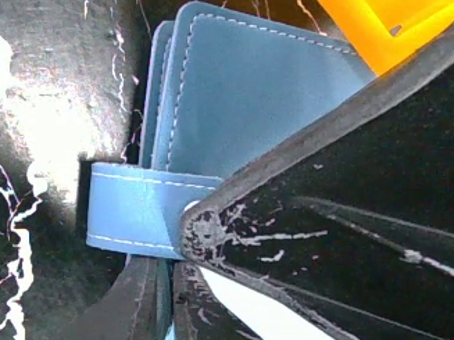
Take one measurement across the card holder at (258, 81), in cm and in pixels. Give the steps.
Physical size ≈ 7.4 cm
Edges: (87, 218), (292, 27)
Size in pixels = √((292 - 87)² + (218 - 27)²) = 280 px
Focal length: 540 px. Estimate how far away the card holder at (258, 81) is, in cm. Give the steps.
Depth = focal length · physical size / size in pixels = 540 · 7.4 / 280 = 14.3 cm
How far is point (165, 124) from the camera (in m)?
0.138
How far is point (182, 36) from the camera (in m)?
0.135
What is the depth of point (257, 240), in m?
0.115
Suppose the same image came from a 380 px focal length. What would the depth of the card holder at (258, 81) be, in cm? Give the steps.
Depth = focal length · physical size / size in pixels = 380 · 7.4 / 280 = 10.0 cm
